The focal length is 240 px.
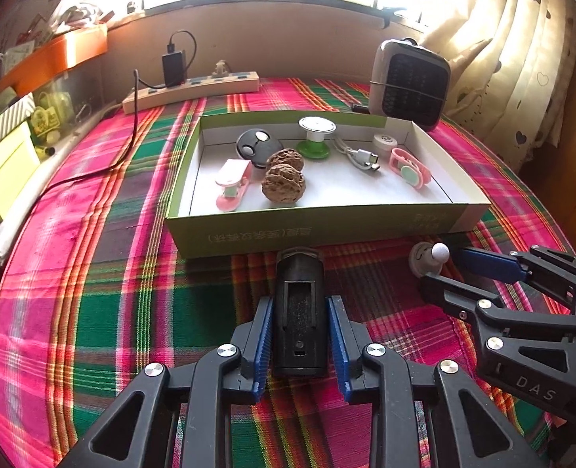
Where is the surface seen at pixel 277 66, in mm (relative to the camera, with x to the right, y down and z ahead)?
(-29, -392, 475)

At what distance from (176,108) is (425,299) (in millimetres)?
414

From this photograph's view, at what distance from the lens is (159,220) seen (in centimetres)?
16.7

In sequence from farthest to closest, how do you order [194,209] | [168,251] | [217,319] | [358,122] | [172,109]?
[172,109] > [358,122] > [194,209] > [168,251] > [217,319]

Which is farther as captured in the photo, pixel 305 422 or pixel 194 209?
pixel 194 209

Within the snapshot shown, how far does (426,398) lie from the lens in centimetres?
5.8

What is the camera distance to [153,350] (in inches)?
4.19

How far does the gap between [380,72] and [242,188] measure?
0.26 m

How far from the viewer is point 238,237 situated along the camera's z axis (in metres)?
0.14

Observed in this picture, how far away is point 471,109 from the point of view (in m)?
0.53

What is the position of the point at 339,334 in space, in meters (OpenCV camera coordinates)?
(0.019, 0.039, 0.087)

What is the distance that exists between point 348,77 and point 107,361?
0.67 m

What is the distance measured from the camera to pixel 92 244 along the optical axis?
147 millimetres

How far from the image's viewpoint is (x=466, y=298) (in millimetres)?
101

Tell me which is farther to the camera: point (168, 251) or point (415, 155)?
point (415, 155)

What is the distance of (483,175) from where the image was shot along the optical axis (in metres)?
0.26

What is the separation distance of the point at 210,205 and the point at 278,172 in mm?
56
